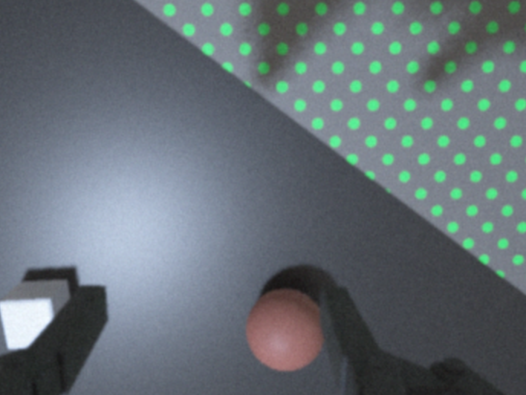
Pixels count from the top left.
From where the picture was taken, the cube seen at 31,310 is about 27.3 centimeters away.
A straight line from the cube seen at 31,310 to the ball seen at 285,329 would be 13.5 centimeters long.
In camera coordinates, the ball seen at 285,329 has a depth of 26.4 centimeters.
The depth of the point at 296,259 is 29.7 centimeters.
The point at 4,310 is at a depth of 27.3 centimeters.
The z-distance from the camera to the point at 1,77 is 27.0 centimeters.
A string stretched from the point at 117,31 to the point at 1,77 would measure 6.7 centimeters.
